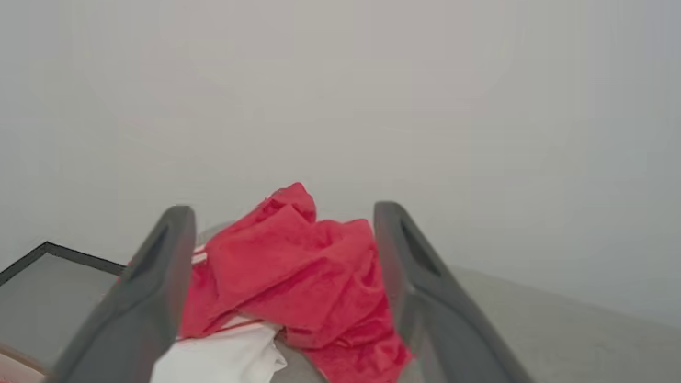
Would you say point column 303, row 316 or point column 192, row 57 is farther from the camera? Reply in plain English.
Seen from the camera, of point column 303, row 316 and point column 192, row 57 the further one is point column 192, row 57.
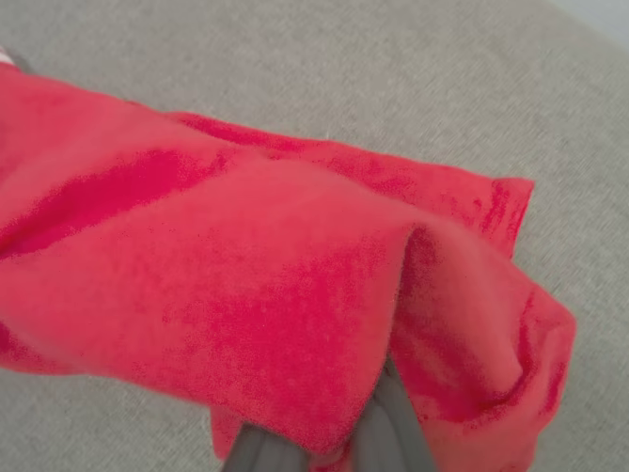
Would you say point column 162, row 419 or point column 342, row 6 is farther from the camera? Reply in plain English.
Seen from the camera, of point column 162, row 419 and point column 342, row 6 the further one is point column 342, row 6.
